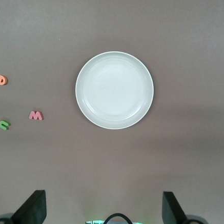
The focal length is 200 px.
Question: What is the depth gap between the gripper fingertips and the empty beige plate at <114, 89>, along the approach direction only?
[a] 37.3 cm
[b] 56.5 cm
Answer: [a] 37.3 cm

